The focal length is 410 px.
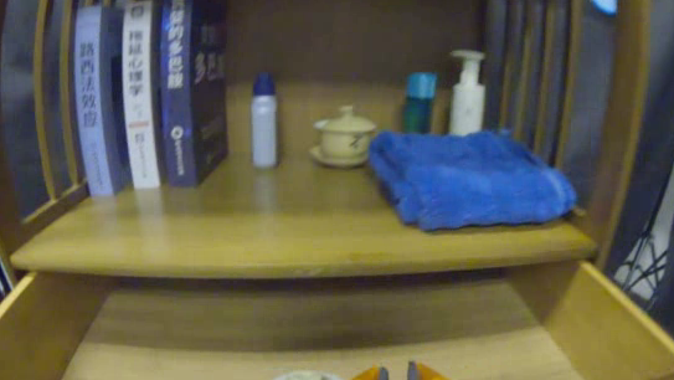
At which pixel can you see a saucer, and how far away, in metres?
(328,163), 0.536 metres

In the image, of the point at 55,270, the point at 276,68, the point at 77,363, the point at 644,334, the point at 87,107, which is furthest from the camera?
the point at 276,68

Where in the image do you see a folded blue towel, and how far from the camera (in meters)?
[468,178], 0.349 meters

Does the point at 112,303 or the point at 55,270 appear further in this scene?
the point at 112,303

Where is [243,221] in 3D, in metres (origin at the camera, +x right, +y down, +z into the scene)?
(-0.088, 0.033, 0.374)

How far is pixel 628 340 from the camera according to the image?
241 millimetres

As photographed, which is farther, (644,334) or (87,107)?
(87,107)

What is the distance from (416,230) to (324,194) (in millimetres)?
130

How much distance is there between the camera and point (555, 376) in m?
0.30

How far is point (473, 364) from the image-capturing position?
33.1cm

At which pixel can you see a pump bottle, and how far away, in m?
(467, 92), 0.536 m

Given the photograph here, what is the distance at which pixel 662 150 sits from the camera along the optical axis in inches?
30.95

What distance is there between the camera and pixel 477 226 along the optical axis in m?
0.35

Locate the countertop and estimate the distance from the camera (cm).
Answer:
[293,232], 34.9 cm

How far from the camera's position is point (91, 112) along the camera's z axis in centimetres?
40.3

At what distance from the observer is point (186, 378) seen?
314 millimetres

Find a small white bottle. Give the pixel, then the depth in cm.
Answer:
(266, 119), 51.9 cm

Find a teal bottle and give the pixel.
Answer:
(418, 102)

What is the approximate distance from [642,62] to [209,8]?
1.577 feet

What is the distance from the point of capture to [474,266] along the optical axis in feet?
1.00

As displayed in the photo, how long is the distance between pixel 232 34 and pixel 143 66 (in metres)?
0.19

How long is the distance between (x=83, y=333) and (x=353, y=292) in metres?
0.32

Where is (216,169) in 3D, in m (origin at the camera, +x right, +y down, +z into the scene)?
(-0.167, -0.034, 0.545)
